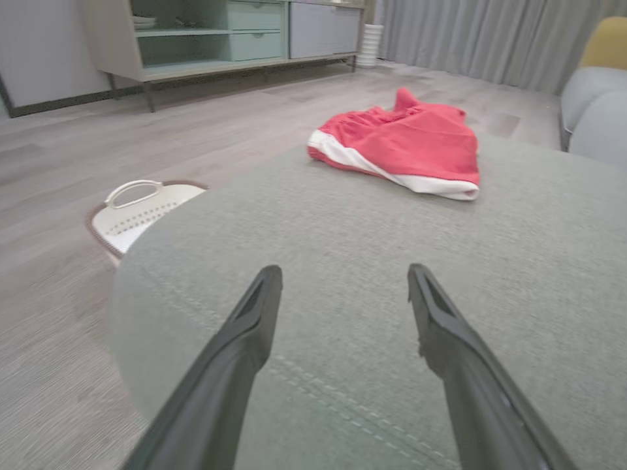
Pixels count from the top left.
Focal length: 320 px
Input: How far does the point at x=66, y=121 lie from the point of view of this shot?
Options: 1480mm | 2576mm | 4484mm | 850mm
Output: 1480mm
Input: Depth of the point at x=25, y=45 from the viewer?
Options: 929mm | 1421mm | 2176mm | 607mm
Output: 1421mm
Input: Let me know the depth of the point at x=94, y=51.
Options: 1590mm | 4721mm | 2740mm
Output: 1590mm
Input: is the camera less than 66mm away from the point at x=416, y=410
Options: Yes | No
Output: No
Input: depth from camera for the point at x=550, y=356
Options: 71mm | 153mm | 330mm | 33mm
Output: 153mm
Input: Which has the larger depth value, the point at x=174, y=250 or the point at x=67, y=201?
Options: the point at x=67, y=201 | the point at x=174, y=250
Output: the point at x=67, y=201
